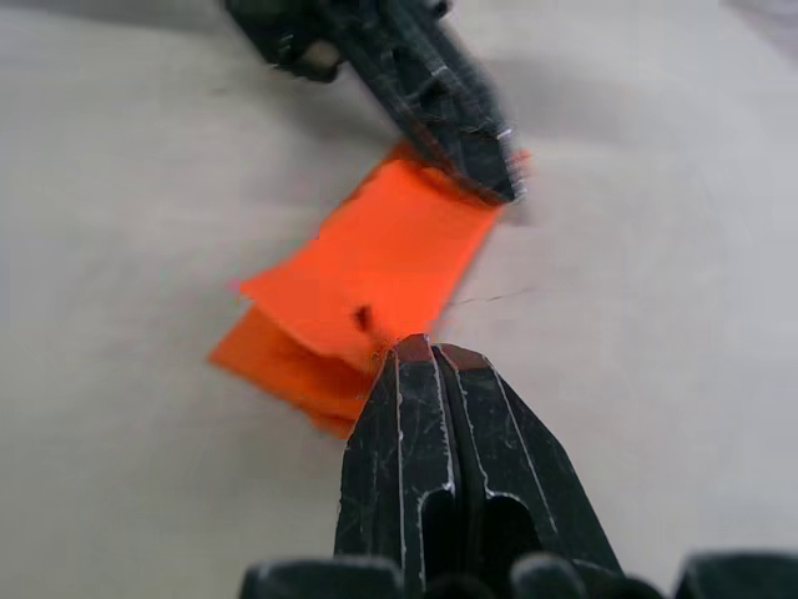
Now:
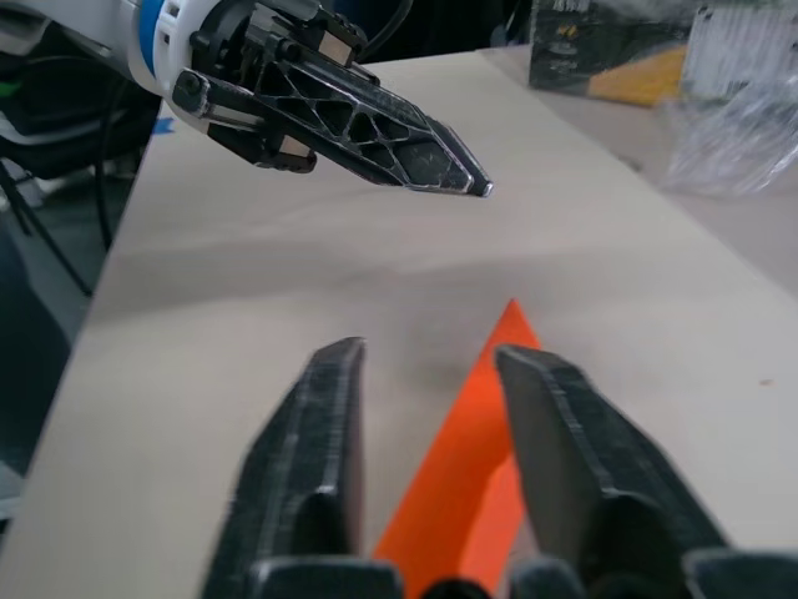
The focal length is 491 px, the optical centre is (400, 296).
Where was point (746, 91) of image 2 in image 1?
out of view
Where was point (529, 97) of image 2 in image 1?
out of view
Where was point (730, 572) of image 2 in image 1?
on the gripper
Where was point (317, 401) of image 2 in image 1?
on the gripper
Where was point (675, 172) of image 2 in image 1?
out of view
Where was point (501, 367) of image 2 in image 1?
on the gripper
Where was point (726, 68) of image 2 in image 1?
out of view
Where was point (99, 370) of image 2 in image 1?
out of view
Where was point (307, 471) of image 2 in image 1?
on the gripper
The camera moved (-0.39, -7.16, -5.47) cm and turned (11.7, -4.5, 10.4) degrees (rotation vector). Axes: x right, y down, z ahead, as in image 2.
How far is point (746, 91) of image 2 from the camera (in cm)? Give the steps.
Match in image 1: out of view, so can't triangulate
Depth by eye ≈ 31.6 cm
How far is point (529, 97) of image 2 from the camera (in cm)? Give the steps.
Match in image 1: out of view, so can't triangulate
Depth by eye ≈ 45.8 cm
